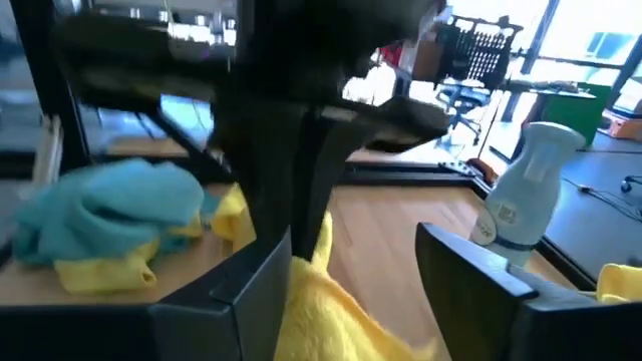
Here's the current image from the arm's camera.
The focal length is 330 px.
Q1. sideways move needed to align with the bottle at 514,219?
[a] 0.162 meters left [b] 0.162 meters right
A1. [b]

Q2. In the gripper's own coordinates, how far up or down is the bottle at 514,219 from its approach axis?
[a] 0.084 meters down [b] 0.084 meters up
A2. [a]

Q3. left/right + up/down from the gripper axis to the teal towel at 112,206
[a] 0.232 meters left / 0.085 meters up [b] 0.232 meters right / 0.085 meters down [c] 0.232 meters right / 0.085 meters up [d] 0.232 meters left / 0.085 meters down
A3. [d]

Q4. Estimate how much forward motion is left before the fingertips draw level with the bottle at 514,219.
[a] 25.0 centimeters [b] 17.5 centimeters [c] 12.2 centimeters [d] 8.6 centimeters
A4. [b]

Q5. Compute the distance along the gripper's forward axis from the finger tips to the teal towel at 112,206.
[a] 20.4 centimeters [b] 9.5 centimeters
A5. [a]

